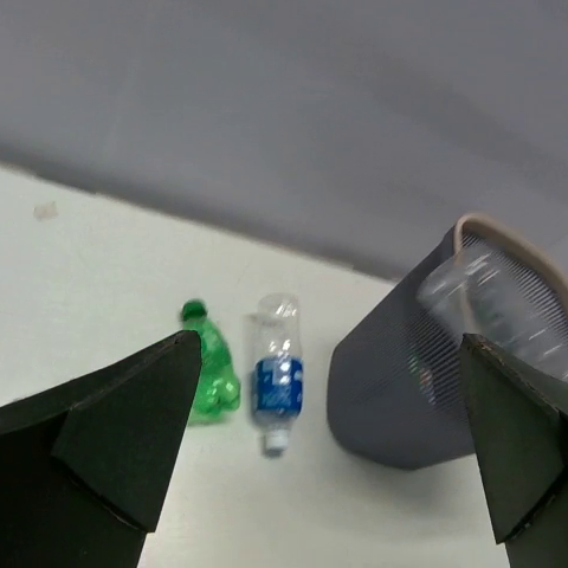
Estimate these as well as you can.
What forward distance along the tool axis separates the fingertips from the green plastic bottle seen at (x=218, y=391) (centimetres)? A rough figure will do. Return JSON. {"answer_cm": 17}
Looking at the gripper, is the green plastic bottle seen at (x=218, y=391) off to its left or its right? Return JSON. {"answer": "left"}
